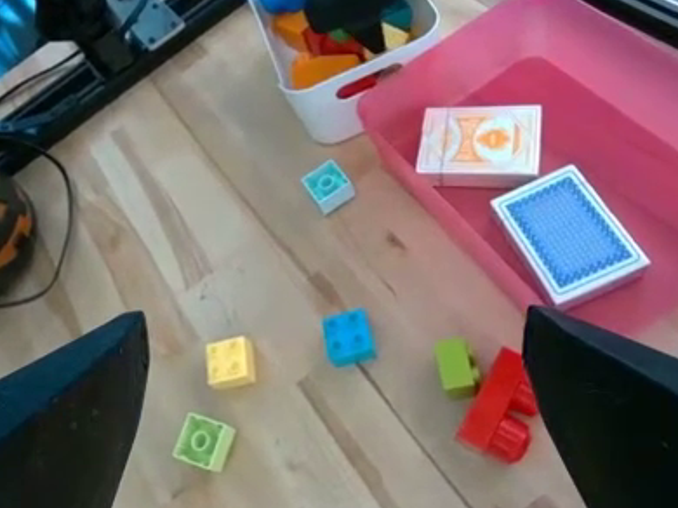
Relative to the photo, should the blue block located at (x=350, y=336) be pushed down or up so it arrives at the lime block located at (x=204, y=442)? -> Down.
For moving the small green block located at (x=454, y=364) to the lime block located at (x=204, y=442), state the direction in the image: up or down. -> Down.
To reach the yellow block located at (x=232, y=362) in this image, which way should the teal block located at (x=329, y=188) go vertically? -> Down.
Using the lime block located at (x=204, y=442) as the anchor, say whether the small green block located at (x=454, y=364) is right or left of it in the image. -> Right.
Which way does the teal block located at (x=329, y=188) have to go in the picture to reach the red block located at (x=499, y=409)? Up or down? -> Down.
If the red block located at (x=499, y=409) stays put, which way does the teal block located at (x=329, y=188) go to reach it, right or left? -> Right.
